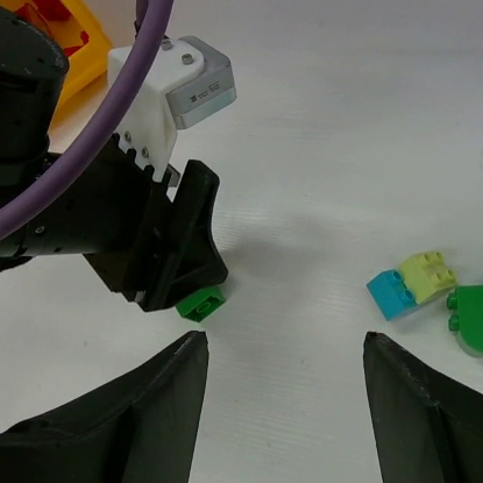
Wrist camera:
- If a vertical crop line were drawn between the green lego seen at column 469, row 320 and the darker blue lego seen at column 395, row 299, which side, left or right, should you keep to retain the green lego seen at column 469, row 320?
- right
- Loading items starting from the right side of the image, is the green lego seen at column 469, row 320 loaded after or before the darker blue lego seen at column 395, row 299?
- before
